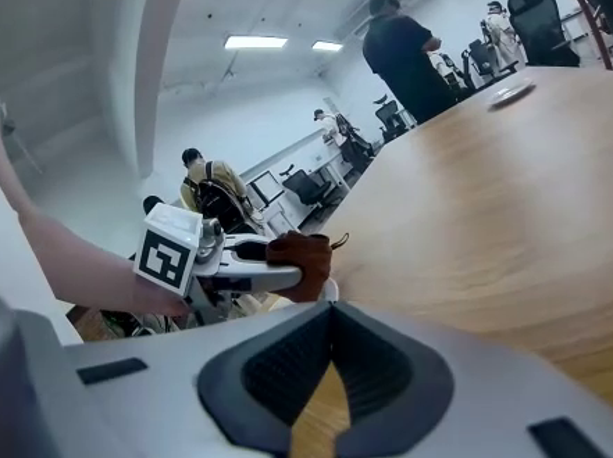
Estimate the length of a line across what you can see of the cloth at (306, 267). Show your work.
True size ~ 7.6 cm
Edge pixels: (267, 263), (329, 270)
Apparent size = sqrt((329 - 267)**2 + (270 - 263)**2) = 62 px
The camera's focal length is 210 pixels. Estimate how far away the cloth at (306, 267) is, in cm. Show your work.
Distance = focal length * true size / apparent size = 210 * 7.6 / 62 = 25.7 cm
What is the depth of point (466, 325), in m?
0.132
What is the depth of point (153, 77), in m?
1.139
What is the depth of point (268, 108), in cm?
402.1
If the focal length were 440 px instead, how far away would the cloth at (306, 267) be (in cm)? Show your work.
Distance = focal length * true size / apparent size = 440 * 7.6 / 62 = 53.9 cm
